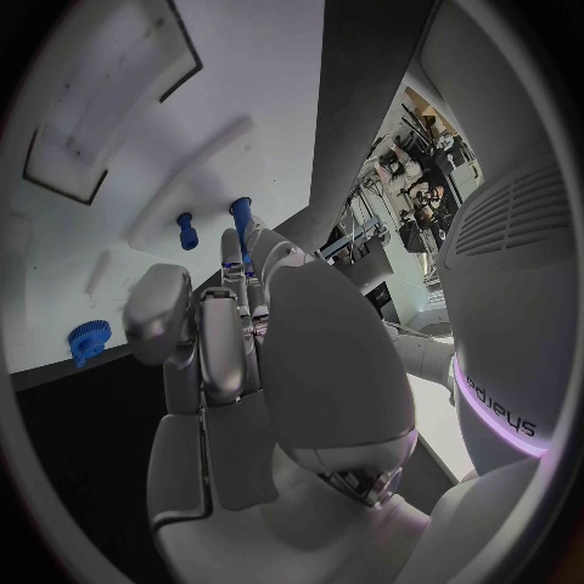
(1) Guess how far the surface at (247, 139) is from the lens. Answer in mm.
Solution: I'd estimate 86 millimetres.
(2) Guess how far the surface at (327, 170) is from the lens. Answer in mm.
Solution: I'd estimate 182 millimetres.
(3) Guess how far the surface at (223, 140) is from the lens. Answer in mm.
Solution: I'd estimate 76 millimetres.
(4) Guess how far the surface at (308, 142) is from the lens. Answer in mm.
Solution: I'd estimate 120 millimetres.
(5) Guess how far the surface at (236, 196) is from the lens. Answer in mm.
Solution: I'd estimate 124 millimetres.
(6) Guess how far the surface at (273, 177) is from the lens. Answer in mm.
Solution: I'd estimate 135 millimetres.
